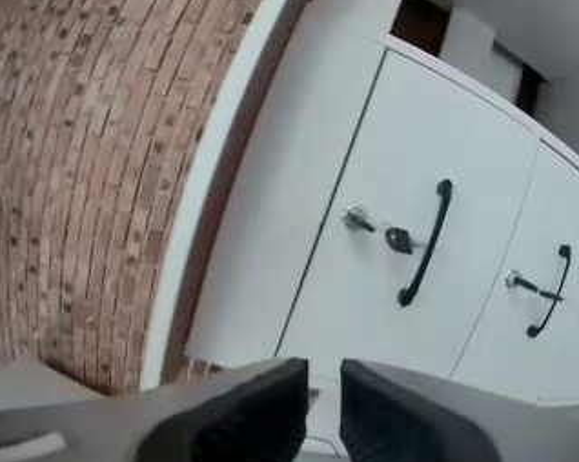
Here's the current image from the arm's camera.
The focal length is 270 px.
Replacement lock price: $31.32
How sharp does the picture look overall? The picture is rather soft and slightly blurry, especially around the gripper at the bottom.
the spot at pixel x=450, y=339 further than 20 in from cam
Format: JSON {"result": false}
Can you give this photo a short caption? Gripper facing white cabinet with keys
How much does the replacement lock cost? The replacement lock costs $31.32.
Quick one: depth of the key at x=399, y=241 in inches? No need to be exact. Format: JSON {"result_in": 9}
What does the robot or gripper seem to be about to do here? It seems to be approaching a white cabinet, perhaps to open it or turn a key.
